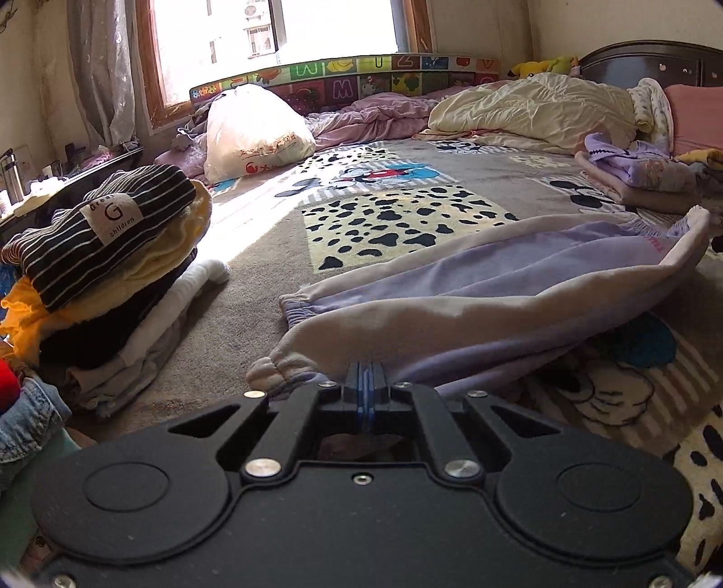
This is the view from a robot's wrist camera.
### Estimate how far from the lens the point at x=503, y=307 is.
17.2 cm

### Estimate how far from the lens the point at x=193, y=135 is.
116.5 cm

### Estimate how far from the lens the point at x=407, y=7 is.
134.6 cm

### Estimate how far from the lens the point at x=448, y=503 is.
5.0 cm

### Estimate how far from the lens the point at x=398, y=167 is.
80.4 cm

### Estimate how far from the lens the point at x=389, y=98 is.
135.8 cm

